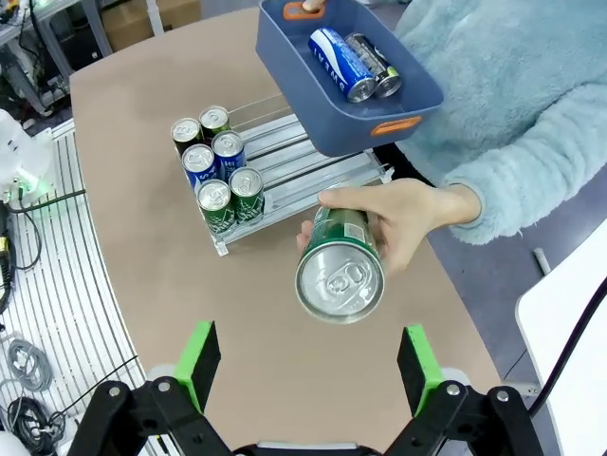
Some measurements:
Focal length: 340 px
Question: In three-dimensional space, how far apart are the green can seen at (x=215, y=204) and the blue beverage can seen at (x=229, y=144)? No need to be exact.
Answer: Approximately 0.11 m

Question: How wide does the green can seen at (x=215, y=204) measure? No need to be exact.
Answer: Approximately 0.05 m

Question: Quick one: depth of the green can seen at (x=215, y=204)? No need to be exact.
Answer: Approximately 0.50 m

